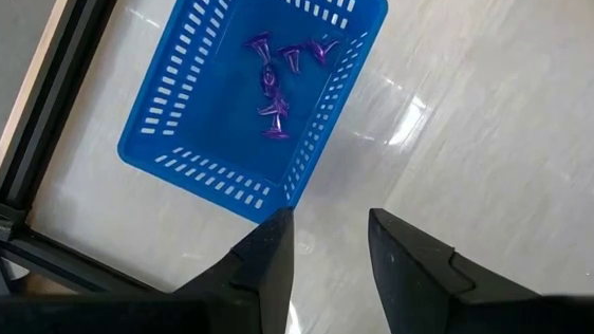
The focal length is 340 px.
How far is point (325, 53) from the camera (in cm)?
24.5
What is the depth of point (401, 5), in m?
0.248
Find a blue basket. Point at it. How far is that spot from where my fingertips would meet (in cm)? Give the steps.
Where the fingertips would meet: at (332, 222), depth ≈ 11.0 cm
Blue basket: at (193, 140), depth ≈ 25.4 cm
Forward = object depth − fingertip depth = 25.4 − 11.0 = 14.4 cm
Right of the fingertips ≈ -9.0 cm
Down from the fingertips ≈ -3.6 cm
Distance = √(forward² + right² + down²) = √(14.4² + (-9.0)² + (-3.6)²) = 17.4 cm
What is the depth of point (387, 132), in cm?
25.8
